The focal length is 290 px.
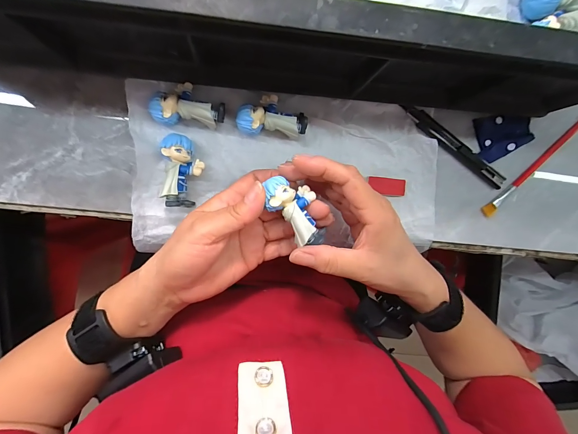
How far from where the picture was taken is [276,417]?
0.586 feet

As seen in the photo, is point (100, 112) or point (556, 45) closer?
point (556, 45)

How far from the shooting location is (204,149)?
0.867ft

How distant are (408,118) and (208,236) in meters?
0.231

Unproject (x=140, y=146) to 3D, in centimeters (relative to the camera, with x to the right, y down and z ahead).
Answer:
(-12.5, -5.9, 24.5)

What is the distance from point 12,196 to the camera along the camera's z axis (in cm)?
24.6

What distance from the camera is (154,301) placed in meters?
0.222

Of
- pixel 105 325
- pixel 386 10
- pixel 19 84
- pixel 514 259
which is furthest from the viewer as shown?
pixel 514 259

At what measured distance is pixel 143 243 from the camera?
0.881 feet

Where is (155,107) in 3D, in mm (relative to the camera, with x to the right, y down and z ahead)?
(-108, -88, 236)

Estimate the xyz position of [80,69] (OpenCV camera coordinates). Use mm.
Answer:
(-169, -119, 237)

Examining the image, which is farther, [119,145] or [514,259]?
[514,259]

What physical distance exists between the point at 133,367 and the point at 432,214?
310 mm

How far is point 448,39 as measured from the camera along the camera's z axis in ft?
0.571

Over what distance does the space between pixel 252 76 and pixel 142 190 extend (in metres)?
0.139

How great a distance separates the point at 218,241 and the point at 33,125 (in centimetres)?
19.2

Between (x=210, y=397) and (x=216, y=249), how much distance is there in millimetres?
93

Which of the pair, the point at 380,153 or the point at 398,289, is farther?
the point at 380,153

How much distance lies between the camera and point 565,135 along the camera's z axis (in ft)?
1.039

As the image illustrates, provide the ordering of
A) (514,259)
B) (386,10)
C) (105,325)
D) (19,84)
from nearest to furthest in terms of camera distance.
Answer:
(386,10) → (105,325) → (19,84) → (514,259)

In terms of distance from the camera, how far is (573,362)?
50.1 centimetres

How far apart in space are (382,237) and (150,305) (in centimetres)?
18.3

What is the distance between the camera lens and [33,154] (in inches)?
9.69
